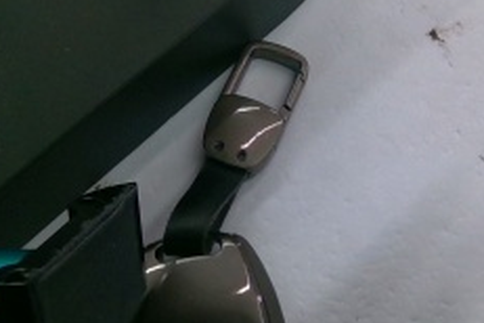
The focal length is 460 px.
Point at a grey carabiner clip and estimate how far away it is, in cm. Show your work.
Position in the image: (244, 126)
Edge pixels: (225, 90), (286, 121)
Apparent span = sqrt((286 - 225)^2 + (121 - 90)^2) = 68 px
Actual span: about 2.0 cm
Distance from the camera = focal length * actual span / apparent span = 460 * 2.0 / 68 = 13.5 cm
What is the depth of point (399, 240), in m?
0.13
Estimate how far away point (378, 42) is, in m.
0.15
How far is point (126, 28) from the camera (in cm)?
14.3
